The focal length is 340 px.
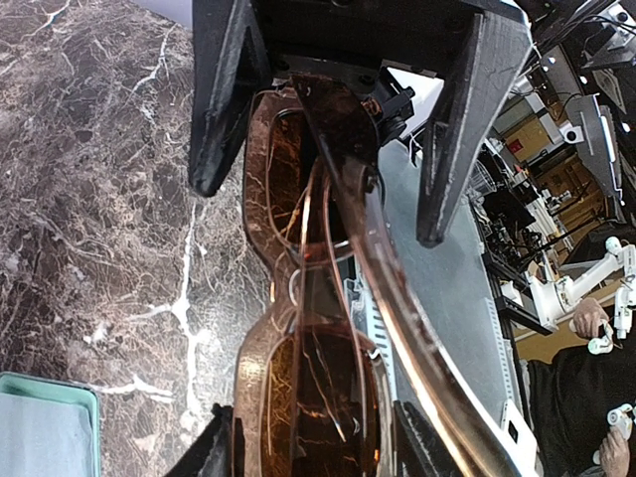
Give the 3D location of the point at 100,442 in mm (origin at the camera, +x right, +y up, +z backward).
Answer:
(-131, -127, -160)

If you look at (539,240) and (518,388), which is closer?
(518,388)

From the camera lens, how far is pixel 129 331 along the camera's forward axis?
0.210m

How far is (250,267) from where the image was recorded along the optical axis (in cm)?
30.5

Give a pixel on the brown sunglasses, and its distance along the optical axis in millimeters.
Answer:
[298, 397], 82 millimeters

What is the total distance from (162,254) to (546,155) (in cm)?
542.0

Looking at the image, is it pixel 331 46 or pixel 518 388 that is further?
pixel 518 388

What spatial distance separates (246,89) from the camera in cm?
12.8

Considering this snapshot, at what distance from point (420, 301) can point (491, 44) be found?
0.405 m

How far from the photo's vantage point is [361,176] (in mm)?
102

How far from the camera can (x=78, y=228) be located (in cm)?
21.6

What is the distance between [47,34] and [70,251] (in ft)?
0.914

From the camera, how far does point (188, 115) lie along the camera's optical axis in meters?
0.344

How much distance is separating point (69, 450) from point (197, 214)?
0.218 metres

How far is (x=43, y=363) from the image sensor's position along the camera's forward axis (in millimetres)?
160

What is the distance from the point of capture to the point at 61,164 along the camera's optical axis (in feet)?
0.737

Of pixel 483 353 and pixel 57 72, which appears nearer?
pixel 57 72

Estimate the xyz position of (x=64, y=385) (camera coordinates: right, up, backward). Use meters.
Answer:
(-0.144, -0.085, -0.152)
